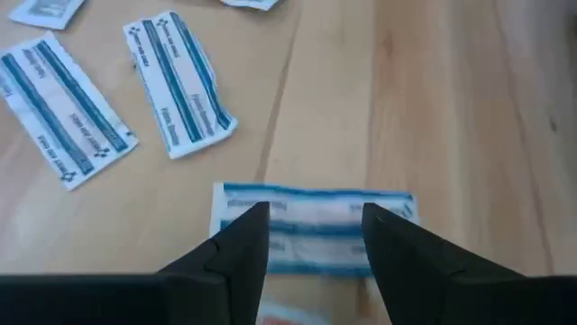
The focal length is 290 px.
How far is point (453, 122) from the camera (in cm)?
14.2
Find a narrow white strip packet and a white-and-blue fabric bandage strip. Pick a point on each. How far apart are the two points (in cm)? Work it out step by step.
Narrow white strip packet: pixel (81, 134), depth ≈ 12.9 cm
White-and-blue fabric bandage strip: pixel (317, 244), depth ≈ 11.4 cm
Gap in the image plane ≈ 11.2 cm
Depth gap = 12.9 - 11.4 = 1.5 cm
Straight-line distance = √(gap in the image plane² + depth gap²) = √(11.2² + 1.5²) = 11.3 cm
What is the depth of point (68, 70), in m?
0.14
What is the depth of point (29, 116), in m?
0.13
